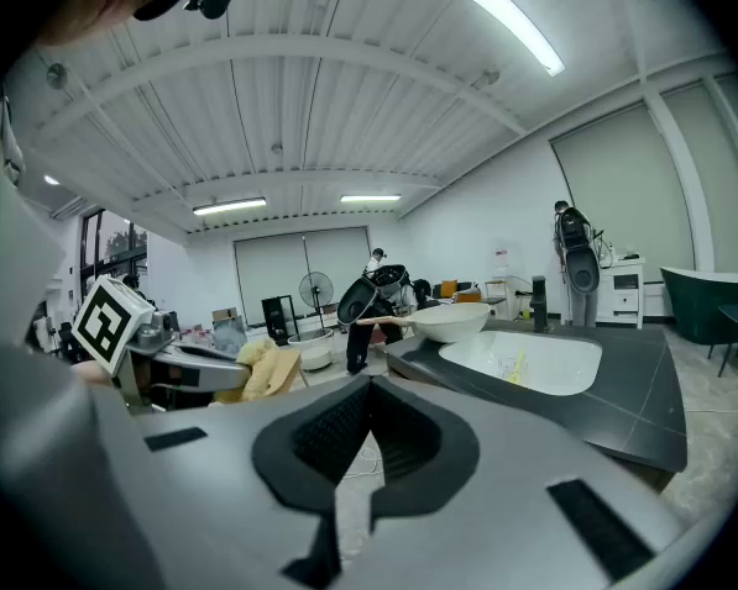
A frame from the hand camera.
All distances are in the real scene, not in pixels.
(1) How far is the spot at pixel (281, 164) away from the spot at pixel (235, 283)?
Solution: The actual distance between the spot at pixel (281, 164) and the spot at pixel (235, 283) is close to 10.0 ft.
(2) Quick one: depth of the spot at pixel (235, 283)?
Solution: By my estimate, the spot at pixel (235, 283) is 12.9 ft from the camera.
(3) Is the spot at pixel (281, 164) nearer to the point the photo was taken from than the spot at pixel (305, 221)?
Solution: yes
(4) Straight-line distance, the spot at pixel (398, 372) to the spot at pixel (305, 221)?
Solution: A straight line from the spot at pixel (398, 372) to the spot at pixel (305, 221) would be 15.7 ft long.
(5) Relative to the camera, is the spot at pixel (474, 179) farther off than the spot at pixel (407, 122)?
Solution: yes
